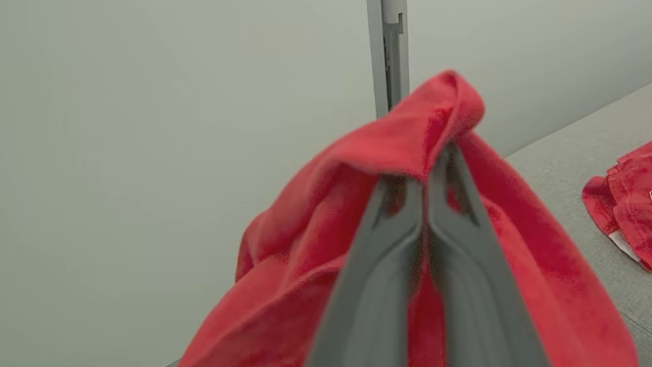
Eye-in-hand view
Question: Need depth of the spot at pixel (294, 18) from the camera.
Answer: 64.9 centimetres

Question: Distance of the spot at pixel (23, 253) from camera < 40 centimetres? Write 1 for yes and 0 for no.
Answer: 0

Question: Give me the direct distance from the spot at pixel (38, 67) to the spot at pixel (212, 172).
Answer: 22.8 centimetres

